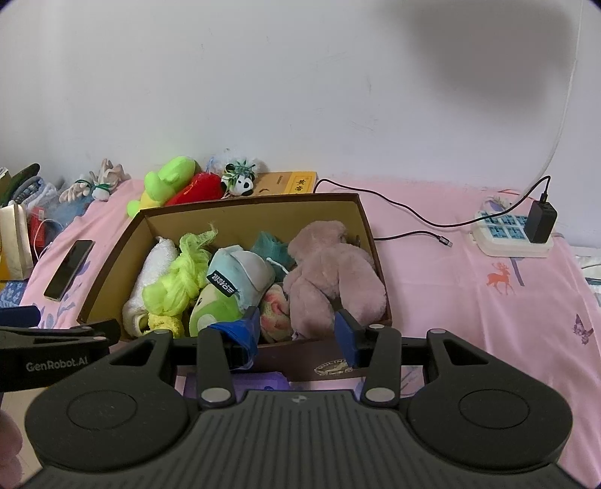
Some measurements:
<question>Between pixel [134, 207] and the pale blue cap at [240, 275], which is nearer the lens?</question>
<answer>the pale blue cap at [240, 275]</answer>
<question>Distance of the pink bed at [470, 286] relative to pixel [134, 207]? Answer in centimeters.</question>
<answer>66.3 centimeters</answer>
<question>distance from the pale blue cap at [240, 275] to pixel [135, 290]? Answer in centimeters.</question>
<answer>17.8 centimeters</answer>
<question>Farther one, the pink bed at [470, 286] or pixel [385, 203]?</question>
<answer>pixel [385, 203]</answer>
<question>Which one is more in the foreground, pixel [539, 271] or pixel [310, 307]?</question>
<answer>pixel [310, 307]</answer>
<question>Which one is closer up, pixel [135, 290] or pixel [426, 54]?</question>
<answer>pixel [135, 290]</answer>
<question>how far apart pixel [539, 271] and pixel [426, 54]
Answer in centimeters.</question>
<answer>44.2 centimeters</answer>
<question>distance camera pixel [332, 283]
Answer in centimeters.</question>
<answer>26.2 centimeters</answer>
